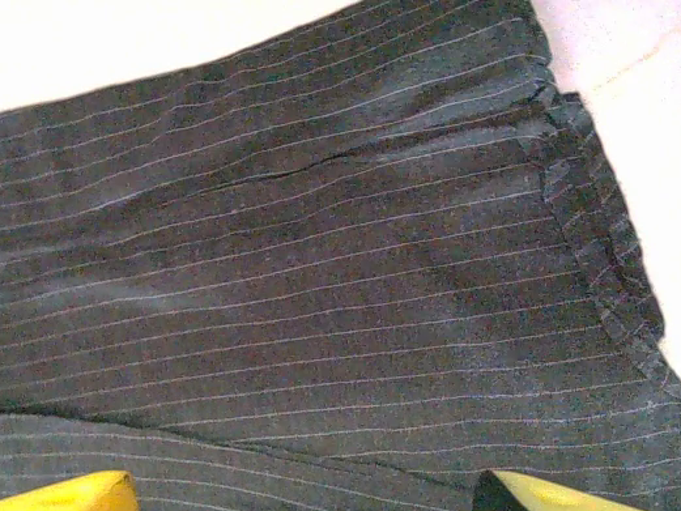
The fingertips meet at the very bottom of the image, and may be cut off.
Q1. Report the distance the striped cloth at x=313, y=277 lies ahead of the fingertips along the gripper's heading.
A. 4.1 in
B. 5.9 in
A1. B

